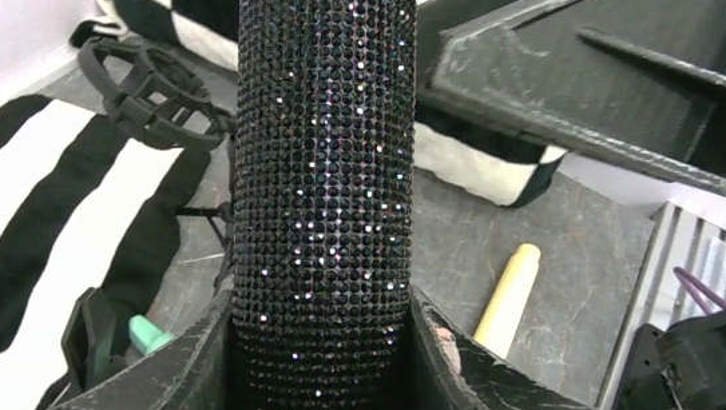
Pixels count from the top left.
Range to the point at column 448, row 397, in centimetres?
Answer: Approximately 7.2 centimetres
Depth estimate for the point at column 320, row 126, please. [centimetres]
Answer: Approximately 11.1 centimetres
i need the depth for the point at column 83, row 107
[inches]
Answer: Approximately 26.1 inches
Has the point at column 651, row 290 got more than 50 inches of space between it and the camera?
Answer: No
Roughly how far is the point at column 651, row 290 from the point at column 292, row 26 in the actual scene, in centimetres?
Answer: Approximately 65.8 centimetres
